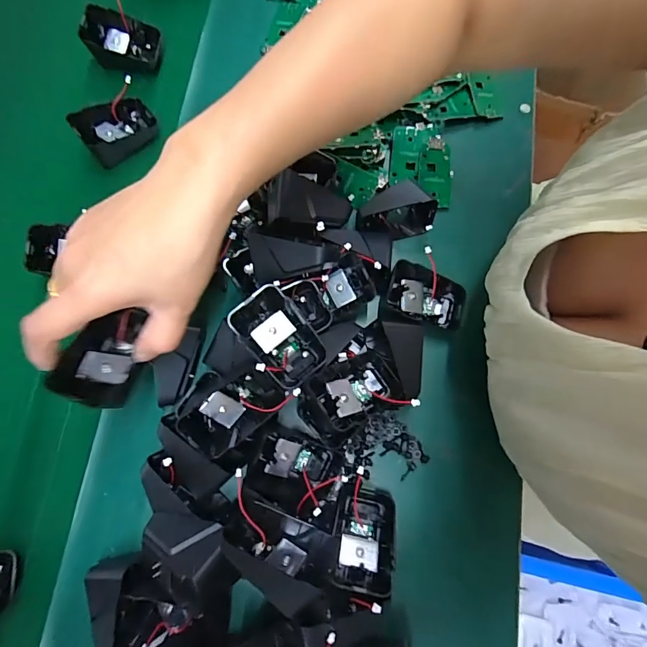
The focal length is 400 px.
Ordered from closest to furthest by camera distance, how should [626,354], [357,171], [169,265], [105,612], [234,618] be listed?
[626,354] < [169,265] < [105,612] < [234,618] < [357,171]

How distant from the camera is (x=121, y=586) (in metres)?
0.264

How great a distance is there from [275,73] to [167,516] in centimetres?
28.5

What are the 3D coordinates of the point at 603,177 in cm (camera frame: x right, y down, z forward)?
(14.2, -7.4, 20.4)

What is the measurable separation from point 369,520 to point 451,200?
0.945ft

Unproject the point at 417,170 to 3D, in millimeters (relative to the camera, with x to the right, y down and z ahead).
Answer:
(87, -143, 373)

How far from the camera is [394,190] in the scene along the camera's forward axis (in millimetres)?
346

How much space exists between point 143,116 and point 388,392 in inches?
13.82

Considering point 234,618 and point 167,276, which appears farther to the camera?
point 234,618

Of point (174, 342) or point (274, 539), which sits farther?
point (274, 539)

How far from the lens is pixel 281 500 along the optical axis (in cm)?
29.4

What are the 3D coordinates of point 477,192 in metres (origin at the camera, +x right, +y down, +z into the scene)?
(0.146, -0.124, 0.379)

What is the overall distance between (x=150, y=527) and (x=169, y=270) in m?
0.181

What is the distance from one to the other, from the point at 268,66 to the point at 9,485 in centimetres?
167.3

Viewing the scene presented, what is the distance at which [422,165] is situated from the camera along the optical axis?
0.372 m

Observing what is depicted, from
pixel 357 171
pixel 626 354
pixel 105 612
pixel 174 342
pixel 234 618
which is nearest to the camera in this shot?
pixel 626 354

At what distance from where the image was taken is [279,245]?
29.2 centimetres

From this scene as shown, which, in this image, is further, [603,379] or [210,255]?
[210,255]

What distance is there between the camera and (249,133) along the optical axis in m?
0.195

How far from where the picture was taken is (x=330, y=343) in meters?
0.308

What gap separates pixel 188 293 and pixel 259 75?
12.0 centimetres

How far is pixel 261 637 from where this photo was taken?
0.908 feet

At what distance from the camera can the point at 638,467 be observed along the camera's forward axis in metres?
0.160
